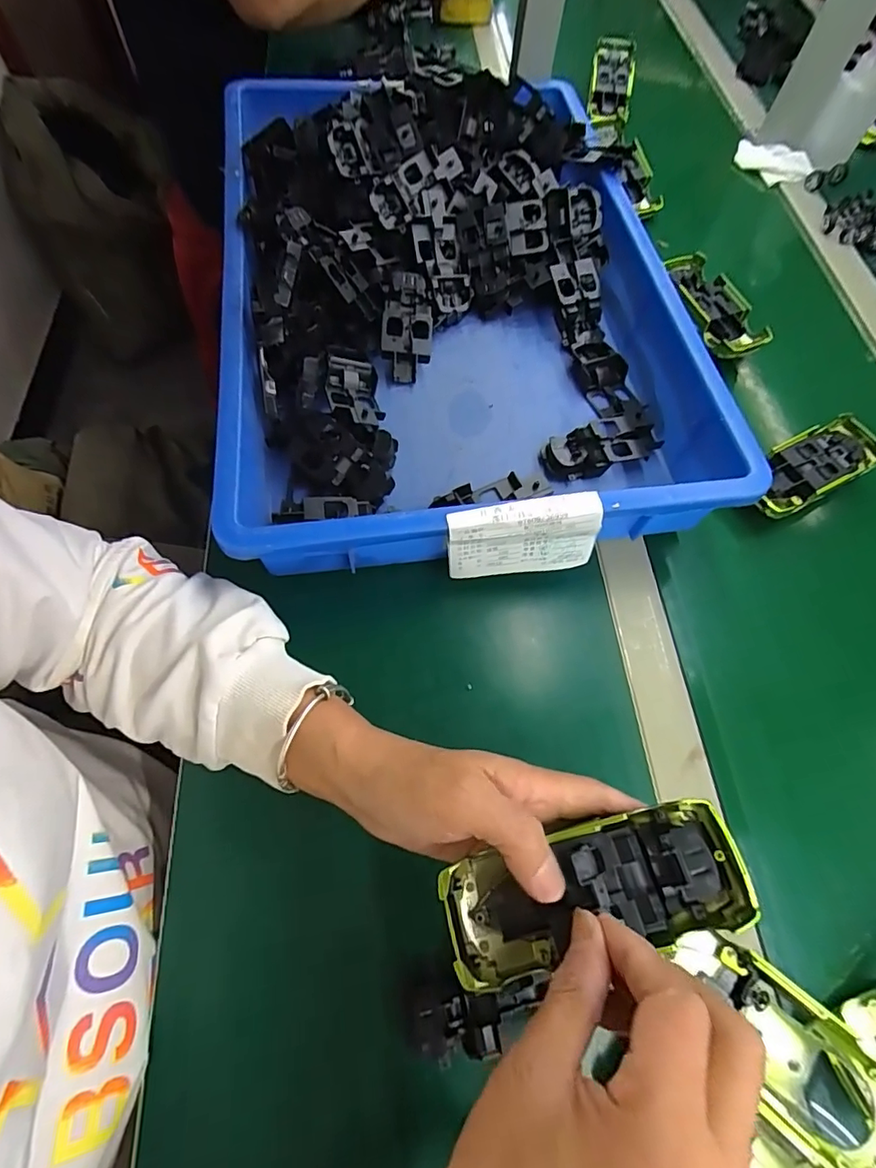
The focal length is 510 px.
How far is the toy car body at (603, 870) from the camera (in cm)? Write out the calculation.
Edge pixels: (448, 931), (743, 858)
Actual size ≈ 13.9 cm
Size in pixels = √((743 - 448)² + (931 - 858)²) = 304 px
Distance = focal length × actual size / size in pixels = 510 × 13.9 / 304 = 23.3 cm
